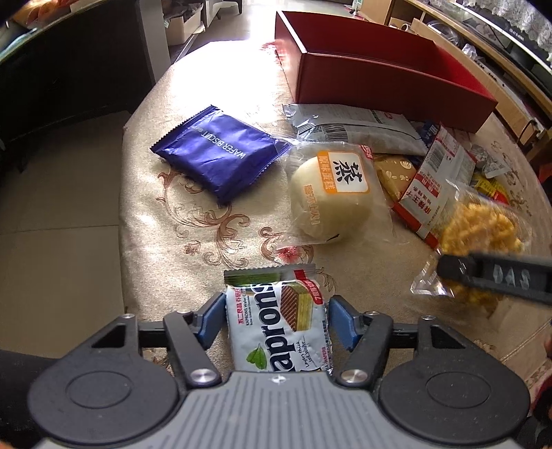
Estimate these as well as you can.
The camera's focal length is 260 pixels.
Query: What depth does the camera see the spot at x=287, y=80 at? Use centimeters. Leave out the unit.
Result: 25.4
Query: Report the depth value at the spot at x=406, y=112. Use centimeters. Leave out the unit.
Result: 23.5
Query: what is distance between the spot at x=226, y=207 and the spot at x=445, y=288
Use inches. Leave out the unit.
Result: 6.5
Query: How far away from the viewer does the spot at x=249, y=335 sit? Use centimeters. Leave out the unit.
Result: 12.3
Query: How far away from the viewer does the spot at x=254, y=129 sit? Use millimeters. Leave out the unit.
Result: 201
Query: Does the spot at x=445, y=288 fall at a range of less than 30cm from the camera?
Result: Yes
